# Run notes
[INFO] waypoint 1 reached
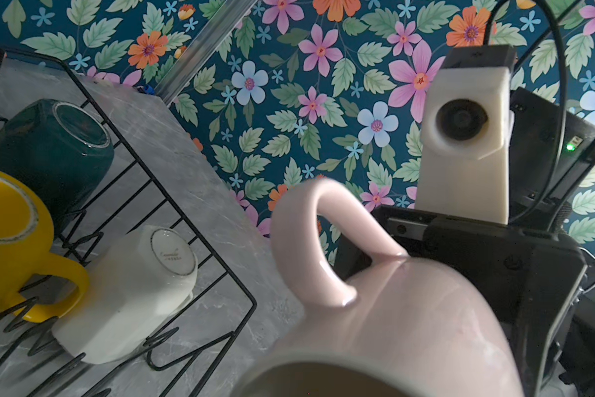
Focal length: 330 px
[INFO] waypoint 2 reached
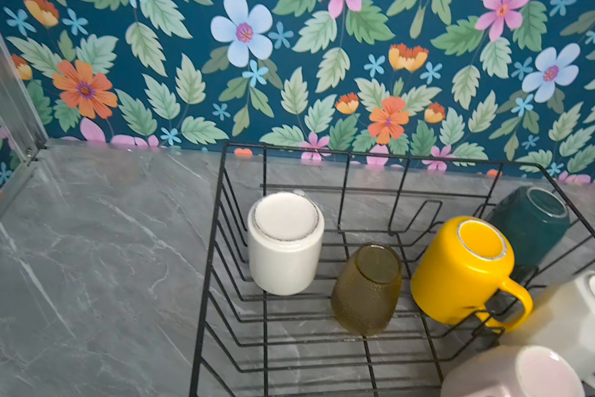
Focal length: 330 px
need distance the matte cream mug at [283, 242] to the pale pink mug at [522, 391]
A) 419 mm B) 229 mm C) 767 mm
B)

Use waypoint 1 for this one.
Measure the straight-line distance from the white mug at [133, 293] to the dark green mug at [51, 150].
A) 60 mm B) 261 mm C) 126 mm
C)

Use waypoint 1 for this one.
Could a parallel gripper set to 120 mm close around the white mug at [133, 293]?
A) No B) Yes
B)

